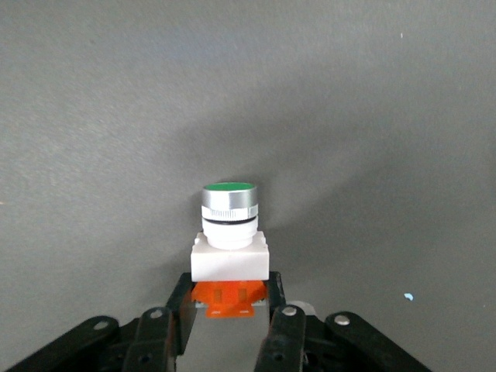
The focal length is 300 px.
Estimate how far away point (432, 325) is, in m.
0.196
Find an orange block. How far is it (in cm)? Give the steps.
Position in the image: (228, 298)
Edges: (193, 300), (263, 298)
Span in the image = sqrt((263 - 193)^2 + (300 - 298)^2) = 70 px
True span ≈ 3.4 cm
Distance from the camera = focal length * true span / span in the image = 300 * 3.4 / 70 = 14.6 cm
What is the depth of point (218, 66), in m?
0.153
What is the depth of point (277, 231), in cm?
17.3
